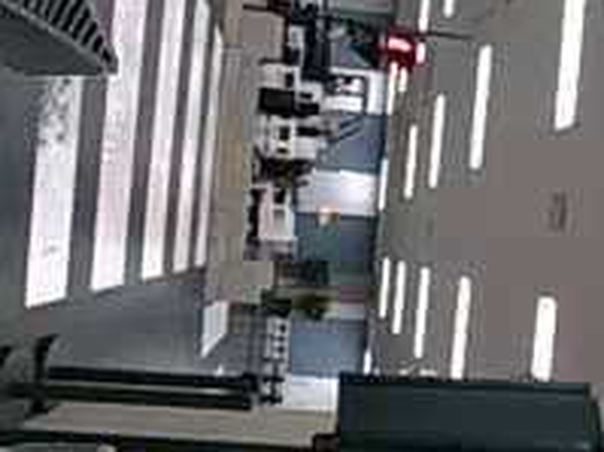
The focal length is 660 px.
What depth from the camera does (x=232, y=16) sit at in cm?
607.9

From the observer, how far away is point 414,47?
653.3cm

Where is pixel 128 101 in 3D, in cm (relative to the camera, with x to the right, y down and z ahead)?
(-87.0, -63.1, 345.2)

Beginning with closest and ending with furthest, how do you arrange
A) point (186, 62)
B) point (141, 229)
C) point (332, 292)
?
1. point (141, 229)
2. point (186, 62)
3. point (332, 292)

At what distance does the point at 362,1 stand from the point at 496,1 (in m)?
3.88

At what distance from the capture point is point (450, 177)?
7.40m

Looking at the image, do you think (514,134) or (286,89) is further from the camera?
(286,89)

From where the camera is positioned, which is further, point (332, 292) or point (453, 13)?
point (332, 292)

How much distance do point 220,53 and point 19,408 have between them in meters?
4.14

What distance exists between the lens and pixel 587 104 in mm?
3815

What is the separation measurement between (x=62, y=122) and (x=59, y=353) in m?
0.95

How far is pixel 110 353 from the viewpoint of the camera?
3.46 m

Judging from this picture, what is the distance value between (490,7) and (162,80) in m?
3.62

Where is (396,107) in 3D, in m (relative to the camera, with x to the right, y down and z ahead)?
(1.454, -1.804, 10.051)

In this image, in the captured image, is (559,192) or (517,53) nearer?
(559,192)

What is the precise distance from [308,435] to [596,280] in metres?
1.97

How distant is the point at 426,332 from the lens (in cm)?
760.6

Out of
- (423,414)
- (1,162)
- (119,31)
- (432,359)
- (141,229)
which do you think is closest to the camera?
(423,414)

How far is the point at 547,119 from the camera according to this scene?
4.49 metres

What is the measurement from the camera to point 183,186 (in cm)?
488.2

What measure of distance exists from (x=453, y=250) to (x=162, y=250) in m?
3.54

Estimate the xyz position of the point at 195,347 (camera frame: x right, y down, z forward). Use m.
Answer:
(-0.911, 1.061, 5.762)

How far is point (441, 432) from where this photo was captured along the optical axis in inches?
64.37
